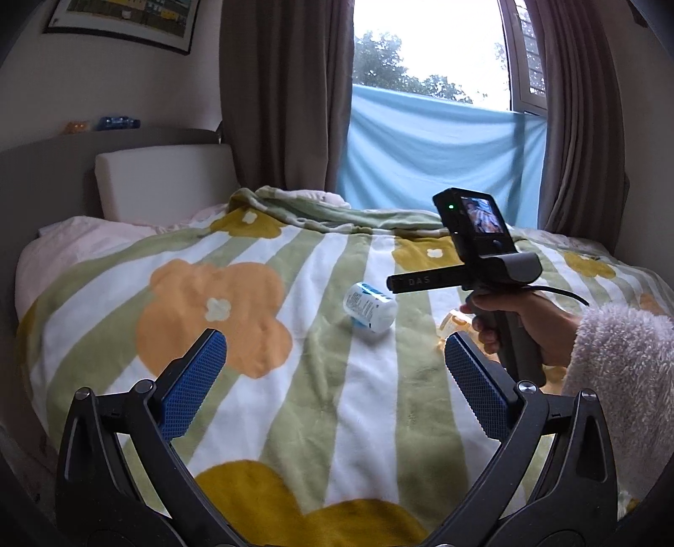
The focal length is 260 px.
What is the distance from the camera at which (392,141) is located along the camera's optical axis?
1117 mm

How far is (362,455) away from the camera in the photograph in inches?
7.96

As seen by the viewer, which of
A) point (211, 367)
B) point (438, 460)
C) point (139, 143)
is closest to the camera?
point (211, 367)

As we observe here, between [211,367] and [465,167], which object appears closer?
[211,367]

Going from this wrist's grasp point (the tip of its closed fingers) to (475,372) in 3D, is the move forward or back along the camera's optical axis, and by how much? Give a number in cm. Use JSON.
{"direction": "back", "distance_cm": 5.0}

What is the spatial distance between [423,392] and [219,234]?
0.582m

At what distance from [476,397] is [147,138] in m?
0.987

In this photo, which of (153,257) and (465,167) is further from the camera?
(465,167)

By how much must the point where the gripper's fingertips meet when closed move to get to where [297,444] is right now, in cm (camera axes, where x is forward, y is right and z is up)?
(8.1, -4.0, -15.4)

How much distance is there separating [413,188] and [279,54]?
2.913 ft

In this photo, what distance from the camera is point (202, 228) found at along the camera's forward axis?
62.4 centimetres

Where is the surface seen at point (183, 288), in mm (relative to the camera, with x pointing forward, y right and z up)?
(365, -247, -48)

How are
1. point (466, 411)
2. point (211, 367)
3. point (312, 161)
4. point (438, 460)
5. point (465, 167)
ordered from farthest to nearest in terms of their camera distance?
point (465, 167) > point (312, 161) > point (466, 411) > point (438, 460) > point (211, 367)

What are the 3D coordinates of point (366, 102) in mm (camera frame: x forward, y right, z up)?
(1057, 137, 738)

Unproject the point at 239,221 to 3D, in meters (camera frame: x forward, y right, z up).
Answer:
(0.712, -0.282, 0.109)

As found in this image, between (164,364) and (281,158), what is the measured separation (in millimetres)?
956

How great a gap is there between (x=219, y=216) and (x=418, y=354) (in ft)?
2.196

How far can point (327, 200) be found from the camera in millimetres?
873

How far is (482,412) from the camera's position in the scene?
7.1 centimetres

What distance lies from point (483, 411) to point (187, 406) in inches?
4.22

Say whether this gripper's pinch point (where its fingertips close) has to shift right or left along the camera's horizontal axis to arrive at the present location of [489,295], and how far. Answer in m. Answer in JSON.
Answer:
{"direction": "right", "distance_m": 0.136}

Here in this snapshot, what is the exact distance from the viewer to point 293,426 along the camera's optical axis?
23.4 centimetres

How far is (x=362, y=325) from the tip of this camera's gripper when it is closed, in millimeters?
296

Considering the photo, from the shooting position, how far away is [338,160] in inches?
42.37

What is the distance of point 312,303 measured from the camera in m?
0.458

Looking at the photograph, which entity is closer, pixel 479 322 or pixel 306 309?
pixel 479 322

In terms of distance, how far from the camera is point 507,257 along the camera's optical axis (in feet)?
0.618
